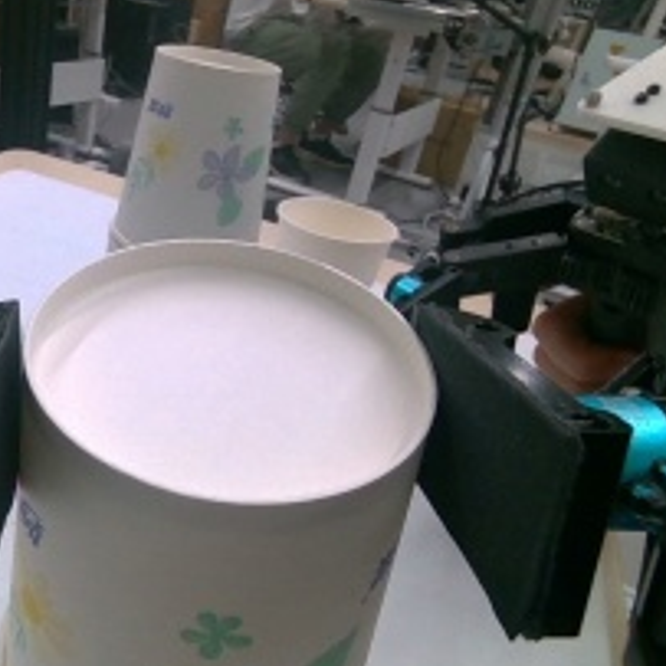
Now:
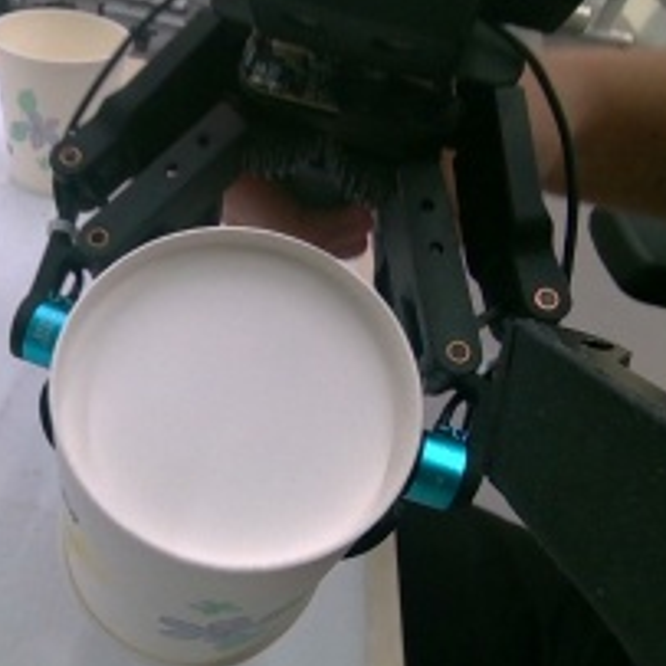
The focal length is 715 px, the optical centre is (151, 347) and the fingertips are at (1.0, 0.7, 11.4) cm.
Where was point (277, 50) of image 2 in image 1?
[596, 213]
